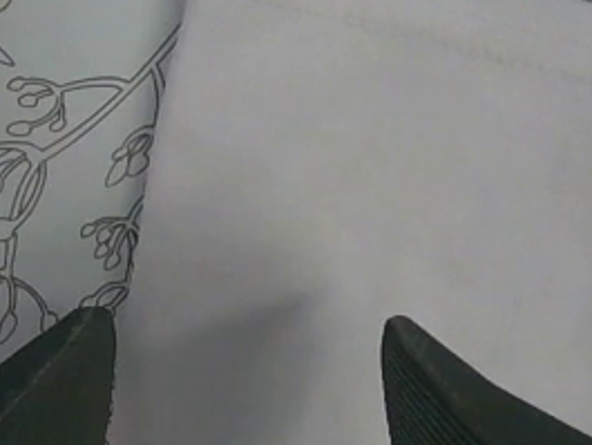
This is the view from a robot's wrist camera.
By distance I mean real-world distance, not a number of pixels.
I'm wondering how far point x=25, y=197 is from point x=532, y=124.
10.0 centimeters
I'm wondering how far point x=249, y=430 is from point x=320, y=269.
3.4 centimeters
I'm wondering how far point x=186, y=184 is from point x=141, y=171.
0.8 centimeters
Along the viewing direction, how far away is point x=407, y=244?
17.5 centimeters
what is distance of point x=249, y=430 to the camera
17.0 centimeters
